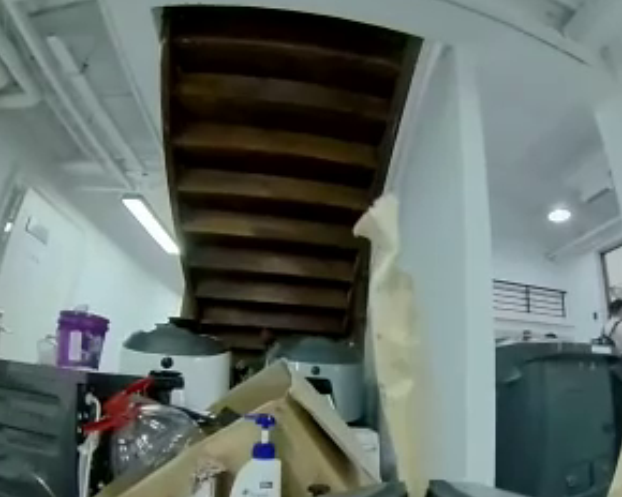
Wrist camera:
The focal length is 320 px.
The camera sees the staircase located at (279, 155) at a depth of 191.5 cm.
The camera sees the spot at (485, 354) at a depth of 78.6 cm.
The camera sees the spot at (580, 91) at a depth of 128.7 cm.
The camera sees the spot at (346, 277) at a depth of 231.1 cm.
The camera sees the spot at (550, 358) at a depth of 81.3 cm.
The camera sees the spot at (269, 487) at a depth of 41.2 cm.
